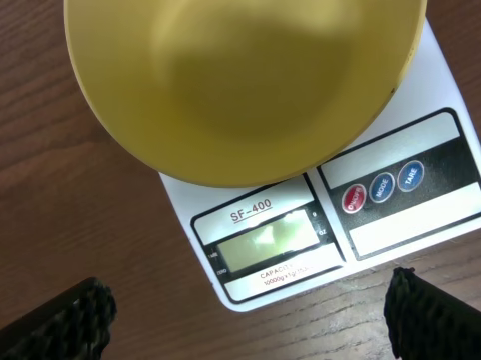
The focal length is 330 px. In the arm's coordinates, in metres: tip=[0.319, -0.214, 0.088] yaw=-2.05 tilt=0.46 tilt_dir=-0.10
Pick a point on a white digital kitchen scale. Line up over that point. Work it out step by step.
White digital kitchen scale: at (285, 235)
Spot straight below the gripper: (273, 240)
Offset right in the image ≈ 0.006 m
Offset up in the image ≈ 0.003 m
Image right, in the arm's axes = (cos(yaw), sin(yaw)) = (cos(-2.05), sin(-2.05)) = (-0.461, -0.887)
Image up, in the arm's axes = (-sin(yaw), cos(yaw)) = (0.887, -0.461)
Move = offset right × image right + offset up × image up = 0.006 × (-0.461, -0.887) + 0.003 × (0.887, -0.461) = (0.000, -0.007) m
Target = tip + move = (0.319, -0.214) + (0.000, -0.007) = (0.319, -0.221) m
Length of the move = √(0.000² + (-0.007)²) = 0.007 m
Lined up before the move (within 0.02 m)? 0.007 < 0.02, so yes
